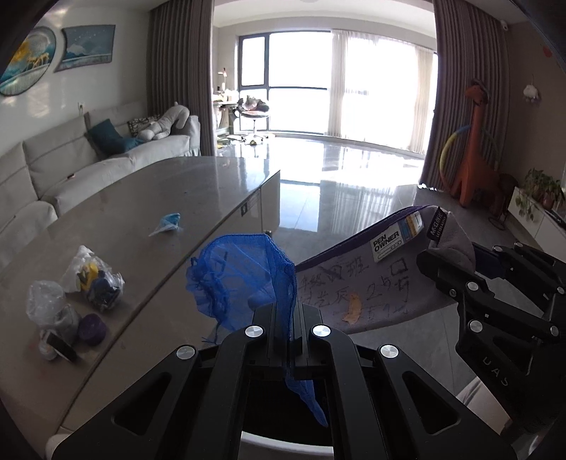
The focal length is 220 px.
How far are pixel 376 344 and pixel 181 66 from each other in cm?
286.6

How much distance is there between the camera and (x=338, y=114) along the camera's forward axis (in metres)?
3.175

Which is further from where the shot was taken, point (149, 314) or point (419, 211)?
point (149, 314)

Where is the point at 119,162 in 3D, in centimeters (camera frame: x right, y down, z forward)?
(-118.2, -53.4, 116.9)

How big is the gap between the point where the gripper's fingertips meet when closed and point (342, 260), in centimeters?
10.4

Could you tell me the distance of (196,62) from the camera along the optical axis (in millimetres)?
1629

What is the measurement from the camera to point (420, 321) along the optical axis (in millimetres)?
659

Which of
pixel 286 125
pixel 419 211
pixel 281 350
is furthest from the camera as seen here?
pixel 286 125

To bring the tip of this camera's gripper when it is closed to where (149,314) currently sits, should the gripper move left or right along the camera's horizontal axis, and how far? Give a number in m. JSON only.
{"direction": "left", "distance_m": 0.206}

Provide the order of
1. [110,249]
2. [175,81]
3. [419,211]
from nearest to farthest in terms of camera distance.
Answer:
1. [419,211]
2. [110,249]
3. [175,81]

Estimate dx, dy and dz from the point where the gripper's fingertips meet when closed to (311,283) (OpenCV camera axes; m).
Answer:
(0.031, 0.017, 0.107)

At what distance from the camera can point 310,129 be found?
11.689 feet

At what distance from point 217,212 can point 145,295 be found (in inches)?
9.91

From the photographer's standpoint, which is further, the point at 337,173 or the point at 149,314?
the point at 337,173

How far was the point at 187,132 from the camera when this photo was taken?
6.002 ft

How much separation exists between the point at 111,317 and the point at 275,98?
4.076 metres

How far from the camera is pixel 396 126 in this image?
2.951 m

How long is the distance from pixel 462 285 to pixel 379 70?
3.889m

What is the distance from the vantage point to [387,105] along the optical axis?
9.212ft

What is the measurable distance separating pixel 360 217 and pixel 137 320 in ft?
4.227

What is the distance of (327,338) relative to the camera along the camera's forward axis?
7.2cm

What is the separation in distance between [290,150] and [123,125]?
2.157 meters

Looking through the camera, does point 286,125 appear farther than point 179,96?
Yes

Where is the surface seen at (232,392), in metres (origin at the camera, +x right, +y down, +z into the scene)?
(-0.014, 0.043, 0.048)

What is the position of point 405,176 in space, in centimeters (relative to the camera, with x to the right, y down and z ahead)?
(139.6, -68.8, 215.1)

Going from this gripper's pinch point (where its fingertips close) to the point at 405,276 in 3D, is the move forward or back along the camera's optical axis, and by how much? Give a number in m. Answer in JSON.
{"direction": "forward", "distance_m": 0.023}

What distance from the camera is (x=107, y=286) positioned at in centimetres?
22.7
